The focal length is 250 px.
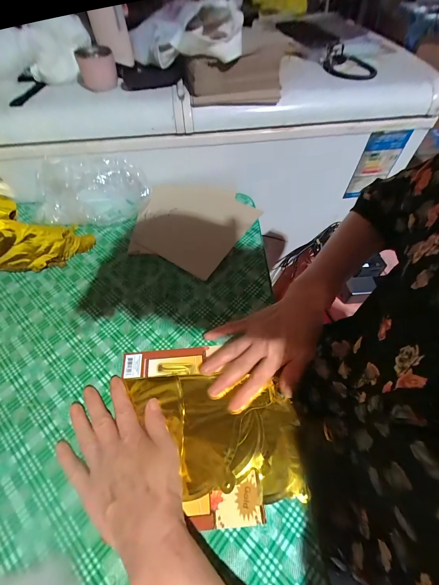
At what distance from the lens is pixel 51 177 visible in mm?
435

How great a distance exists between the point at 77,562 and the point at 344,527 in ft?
0.949

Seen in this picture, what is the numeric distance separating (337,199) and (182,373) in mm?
602

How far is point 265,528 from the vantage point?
255 millimetres

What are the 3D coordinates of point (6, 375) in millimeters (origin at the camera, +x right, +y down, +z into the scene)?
(-288, 112, 341)

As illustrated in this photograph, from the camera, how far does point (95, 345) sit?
365 millimetres

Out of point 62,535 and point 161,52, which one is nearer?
point 62,535

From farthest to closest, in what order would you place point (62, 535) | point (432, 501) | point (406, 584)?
1. point (62, 535)
2. point (406, 584)
3. point (432, 501)

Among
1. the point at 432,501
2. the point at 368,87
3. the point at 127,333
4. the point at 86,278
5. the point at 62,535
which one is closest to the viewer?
the point at 432,501

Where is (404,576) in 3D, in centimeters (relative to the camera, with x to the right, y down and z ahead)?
(15.7, 24.0, 21.4)

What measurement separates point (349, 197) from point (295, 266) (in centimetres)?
23.9

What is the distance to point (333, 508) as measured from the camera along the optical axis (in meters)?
0.321

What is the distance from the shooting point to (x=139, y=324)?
1.254 feet

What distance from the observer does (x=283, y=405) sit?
0.314 meters

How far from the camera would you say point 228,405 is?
317mm

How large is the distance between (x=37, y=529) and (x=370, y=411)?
35.0cm

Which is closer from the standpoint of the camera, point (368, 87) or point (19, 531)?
point (19, 531)

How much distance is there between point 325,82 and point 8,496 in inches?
31.55

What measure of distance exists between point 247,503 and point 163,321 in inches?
9.55

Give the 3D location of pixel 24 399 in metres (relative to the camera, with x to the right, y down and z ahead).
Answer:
(-0.251, 0.138, 0.325)

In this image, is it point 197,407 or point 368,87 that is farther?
point 368,87

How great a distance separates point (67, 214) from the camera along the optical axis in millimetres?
476

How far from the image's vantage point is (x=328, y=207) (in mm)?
685
